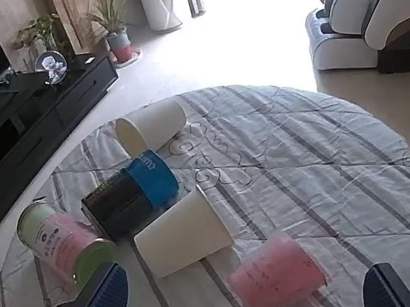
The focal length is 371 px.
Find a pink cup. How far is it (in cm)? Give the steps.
Pixel: (278, 282)
Endpoints: (257, 248), (294, 305)
Apparent span = sqrt((294 - 257)**2 + (305 - 248)**2) = 68 px
Real span ~ 6.0 cm
Depth = focal length * real span / apparent span = 371 * 6.0 / 68 = 32.7 cm
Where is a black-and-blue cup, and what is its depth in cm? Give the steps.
Pixel: (131, 194)
Endpoints: (98, 226), (169, 167)
Apparent span = sqrt((169 - 98)**2 + (226 - 167)**2) = 92 px
Real span ~ 10.8 cm
Depth = focal length * real span / apparent span = 371 * 10.8 / 92 = 43.6 cm
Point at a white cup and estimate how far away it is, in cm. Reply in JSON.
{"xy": [183, 236], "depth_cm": 36.0}
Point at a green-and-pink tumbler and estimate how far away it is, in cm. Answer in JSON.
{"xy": [65, 245], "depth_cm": 35.3}
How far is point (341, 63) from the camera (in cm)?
184.2
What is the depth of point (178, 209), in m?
0.368
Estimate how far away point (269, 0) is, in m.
2.821
